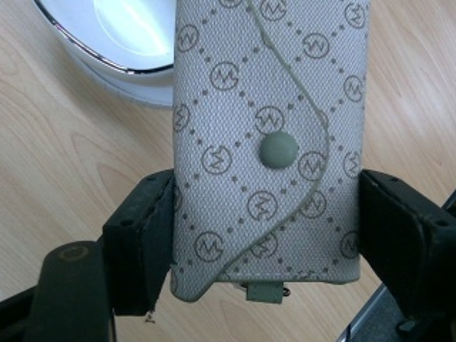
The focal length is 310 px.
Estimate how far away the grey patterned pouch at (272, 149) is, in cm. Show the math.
Physical span: about 5.3 cm
Edge pixels: (176, 148), (360, 151)
Span in the image = sqrt((360 - 176)^2 + (151 - 148)^2) = 184 px
Distance = focal length * physical span / span in the image = 310 * 5.3 / 184 = 8.9 cm
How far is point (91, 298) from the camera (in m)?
0.05
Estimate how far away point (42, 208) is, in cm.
21.2
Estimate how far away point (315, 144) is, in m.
0.09
